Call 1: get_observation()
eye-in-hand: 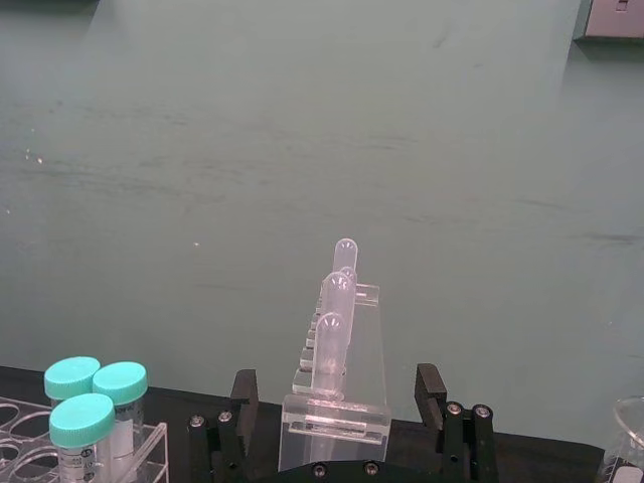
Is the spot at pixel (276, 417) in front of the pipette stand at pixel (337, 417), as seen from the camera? no
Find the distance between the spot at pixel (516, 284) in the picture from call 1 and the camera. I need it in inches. approx. 29.3 inches
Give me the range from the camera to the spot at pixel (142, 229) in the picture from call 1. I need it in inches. approx. 31.1 inches
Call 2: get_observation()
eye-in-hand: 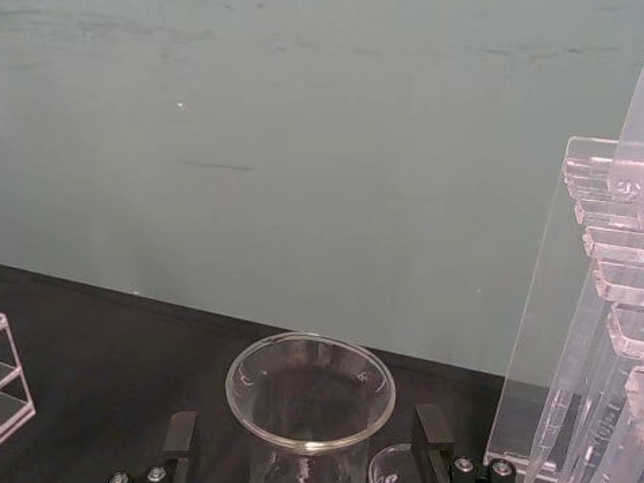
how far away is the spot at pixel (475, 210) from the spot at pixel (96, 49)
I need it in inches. approx. 22.7 inches
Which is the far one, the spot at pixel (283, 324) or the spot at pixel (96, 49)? the spot at pixel (283, 324)
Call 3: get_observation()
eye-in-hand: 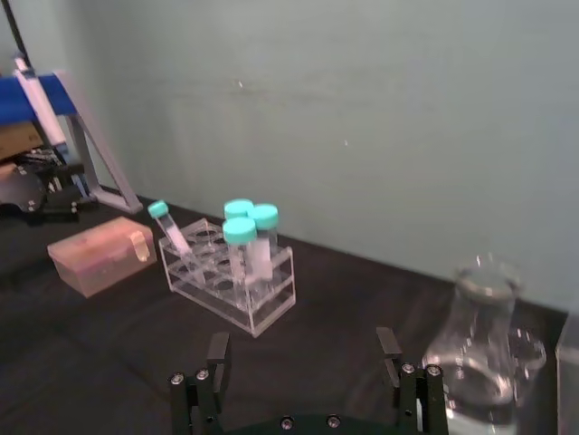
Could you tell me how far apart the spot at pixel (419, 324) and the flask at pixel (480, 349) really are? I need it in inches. approx. 6.1 inches
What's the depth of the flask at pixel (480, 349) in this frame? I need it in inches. approx. 9.6 inches
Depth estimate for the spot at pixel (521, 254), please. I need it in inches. approx. 29.4 inches
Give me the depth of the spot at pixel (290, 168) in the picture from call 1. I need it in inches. approx. 28.7 inches
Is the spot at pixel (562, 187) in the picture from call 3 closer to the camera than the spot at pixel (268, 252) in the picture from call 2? yes
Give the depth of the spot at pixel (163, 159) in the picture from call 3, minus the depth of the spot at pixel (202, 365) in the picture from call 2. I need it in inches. 37.5 inches
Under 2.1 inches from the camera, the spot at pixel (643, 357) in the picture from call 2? no
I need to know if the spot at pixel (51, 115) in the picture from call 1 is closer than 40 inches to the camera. yes
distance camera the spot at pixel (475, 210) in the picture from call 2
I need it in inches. approx. 27.6 inches
